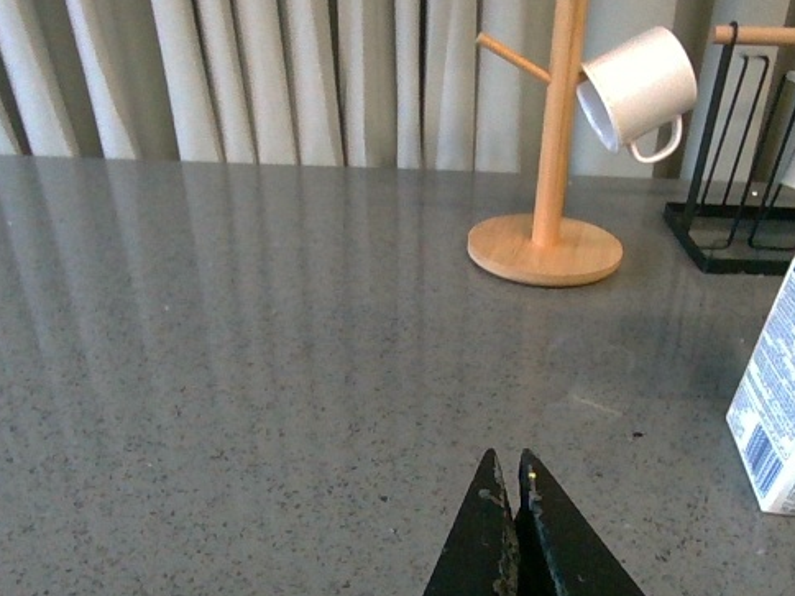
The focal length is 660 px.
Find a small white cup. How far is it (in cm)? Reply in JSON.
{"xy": [639, 89], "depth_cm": 45.6}
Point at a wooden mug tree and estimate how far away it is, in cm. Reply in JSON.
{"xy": [541, 247], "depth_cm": 53.0}
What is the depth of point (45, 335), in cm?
41.1
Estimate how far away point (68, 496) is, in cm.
29.2
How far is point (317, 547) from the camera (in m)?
0.272
